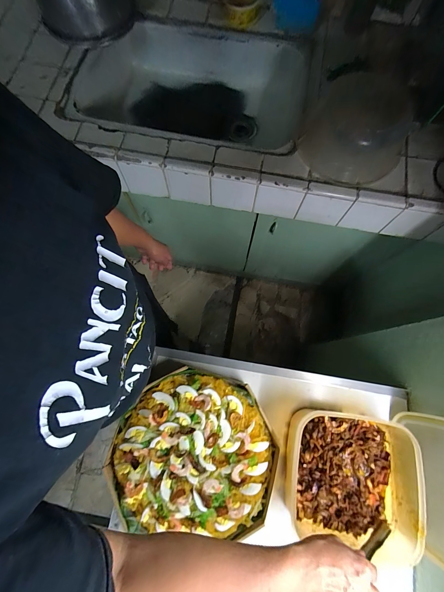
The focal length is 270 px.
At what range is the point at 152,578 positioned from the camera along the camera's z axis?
262 mm

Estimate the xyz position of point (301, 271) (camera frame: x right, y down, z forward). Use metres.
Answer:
(0.346, -0.109, 1.159)

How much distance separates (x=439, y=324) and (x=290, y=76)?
0.784 m

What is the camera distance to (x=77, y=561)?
0.731 ft

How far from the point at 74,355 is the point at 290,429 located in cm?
45.5

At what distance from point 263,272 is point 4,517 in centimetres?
117.1

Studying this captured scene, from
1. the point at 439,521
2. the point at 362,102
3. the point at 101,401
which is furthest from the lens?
the point at 362,102

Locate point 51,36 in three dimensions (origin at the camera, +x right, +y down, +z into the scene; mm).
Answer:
(-457, -695, 712)

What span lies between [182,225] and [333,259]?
23.34 inches

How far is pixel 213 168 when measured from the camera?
61.1cm

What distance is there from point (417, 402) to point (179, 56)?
115.1 cm

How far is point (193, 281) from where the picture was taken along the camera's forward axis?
4.517 ft

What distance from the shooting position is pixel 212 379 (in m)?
0.532

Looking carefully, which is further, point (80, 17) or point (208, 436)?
point (80, 17)

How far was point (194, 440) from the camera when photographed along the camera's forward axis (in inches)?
19.29

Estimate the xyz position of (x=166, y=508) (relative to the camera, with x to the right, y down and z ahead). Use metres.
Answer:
(-0.098, 0.376, 0.470)

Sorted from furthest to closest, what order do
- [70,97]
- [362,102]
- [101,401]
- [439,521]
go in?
[70,97], [362,102], [439,521], [101,401]

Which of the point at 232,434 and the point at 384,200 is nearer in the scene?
the point at 232,434

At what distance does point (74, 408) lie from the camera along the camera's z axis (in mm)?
232

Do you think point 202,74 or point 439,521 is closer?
point 439,521

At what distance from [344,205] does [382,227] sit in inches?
4.81

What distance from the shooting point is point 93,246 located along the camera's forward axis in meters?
0.253

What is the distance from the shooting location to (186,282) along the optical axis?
1.375m
